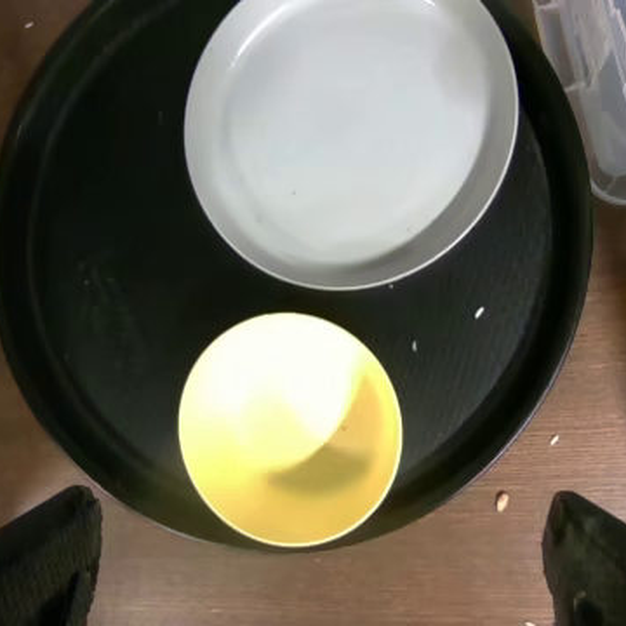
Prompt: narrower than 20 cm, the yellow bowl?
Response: Yes

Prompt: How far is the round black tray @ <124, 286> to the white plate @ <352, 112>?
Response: 17.9 cm

